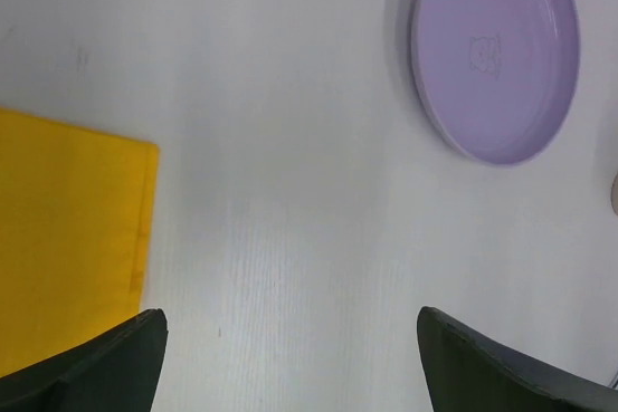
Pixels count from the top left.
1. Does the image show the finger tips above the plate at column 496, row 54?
No.
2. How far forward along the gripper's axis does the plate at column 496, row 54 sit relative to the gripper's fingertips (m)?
0.320m.
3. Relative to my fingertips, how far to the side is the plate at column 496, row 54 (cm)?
Right by 18.8cm.
